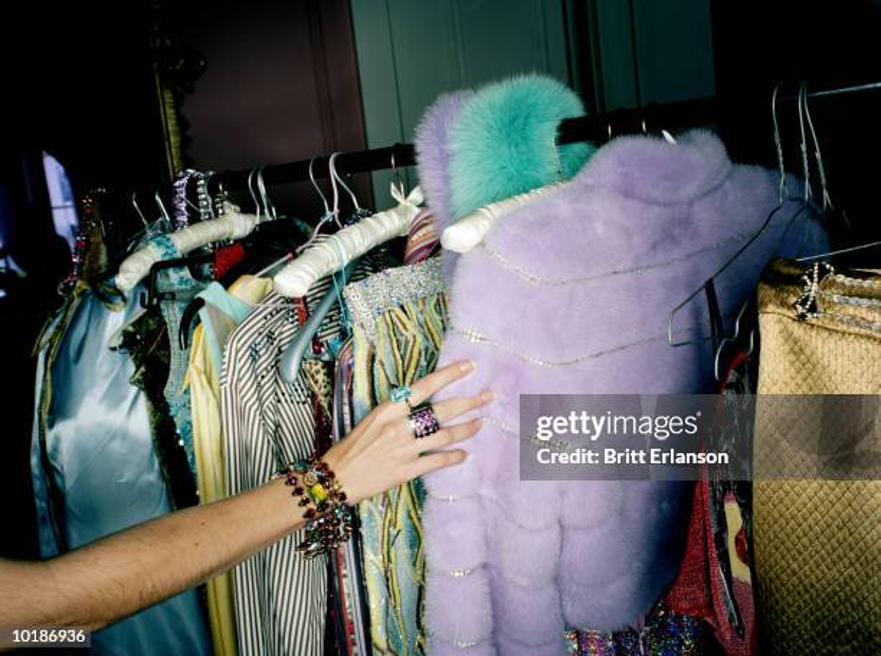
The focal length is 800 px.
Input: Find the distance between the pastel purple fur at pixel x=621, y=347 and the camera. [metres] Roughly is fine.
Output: Somewhere near 0.77 metres.
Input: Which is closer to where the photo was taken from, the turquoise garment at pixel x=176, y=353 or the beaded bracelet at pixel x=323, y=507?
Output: The beaded bracelet is nearer the lens.
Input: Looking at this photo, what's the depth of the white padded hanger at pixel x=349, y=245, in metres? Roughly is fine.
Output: Roughly 0.88 metres.
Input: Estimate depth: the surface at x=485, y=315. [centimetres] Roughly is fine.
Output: Roughly 74 centimetres from the viewpoint.
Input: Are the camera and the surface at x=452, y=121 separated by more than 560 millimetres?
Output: yes
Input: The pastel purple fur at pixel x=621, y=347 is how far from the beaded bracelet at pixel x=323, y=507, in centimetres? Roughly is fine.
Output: roughly 33 centimetres
